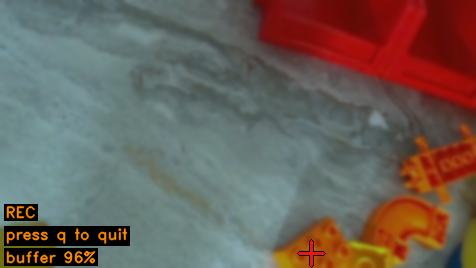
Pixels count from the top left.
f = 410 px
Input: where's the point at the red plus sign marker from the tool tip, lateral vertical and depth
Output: 4.0 cm right, 15.3 cm down and 13.8 cm forward
